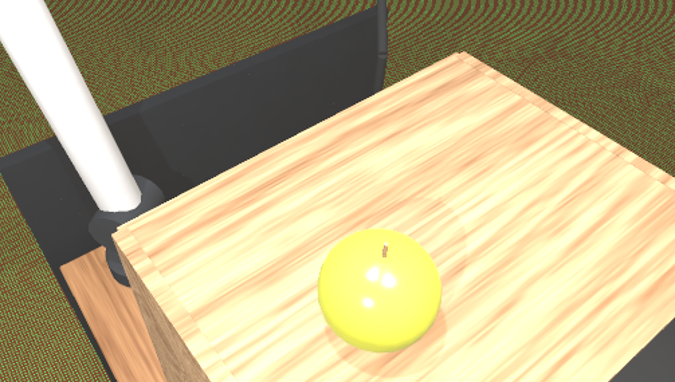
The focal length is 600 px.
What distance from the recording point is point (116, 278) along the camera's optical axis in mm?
778

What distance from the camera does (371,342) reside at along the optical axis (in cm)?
30.5

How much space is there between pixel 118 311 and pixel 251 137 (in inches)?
12.28

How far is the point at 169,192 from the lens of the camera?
0.848 m

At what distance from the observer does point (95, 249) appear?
0.823 m

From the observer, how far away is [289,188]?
416 mm

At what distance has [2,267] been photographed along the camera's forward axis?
1856 millimetres

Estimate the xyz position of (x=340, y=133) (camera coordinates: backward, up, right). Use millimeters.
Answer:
(-457, 44, 1)

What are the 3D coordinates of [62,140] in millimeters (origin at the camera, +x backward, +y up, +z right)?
(-616, 55, -296)

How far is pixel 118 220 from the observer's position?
2.259 ft

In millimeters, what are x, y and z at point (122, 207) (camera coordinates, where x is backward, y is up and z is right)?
(-693, -19, -257)

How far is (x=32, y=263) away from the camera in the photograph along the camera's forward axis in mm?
1872

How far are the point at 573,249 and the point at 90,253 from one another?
2.156 ft

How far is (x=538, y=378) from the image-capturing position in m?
0.332
